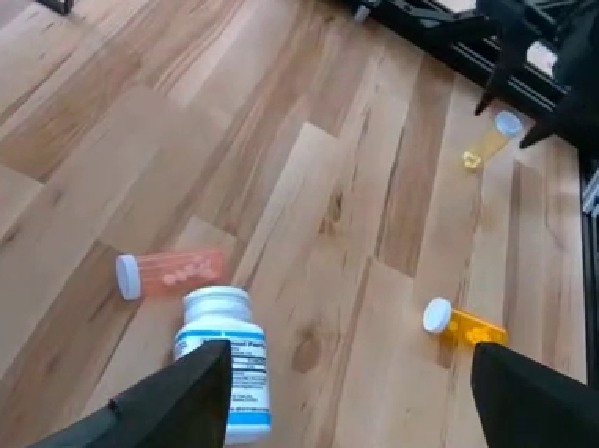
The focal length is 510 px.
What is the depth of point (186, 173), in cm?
36.5
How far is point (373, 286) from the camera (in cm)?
38.9
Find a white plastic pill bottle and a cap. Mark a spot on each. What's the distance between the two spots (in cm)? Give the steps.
White plastic pill bottle: at (216, 305), depth ≈ 28.8 cm
Cap: at (129, 279), depth ≈ 29.0 cm
Difference in the image plane ≈ 5.2 cm
Depth difference = 29.0 - 28.8 = 0.2 cm
Distance = √(difference in the image plane² + depth difference²) = √(5.2² + 0.2²) = 5.2 cm
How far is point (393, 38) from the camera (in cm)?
56.1
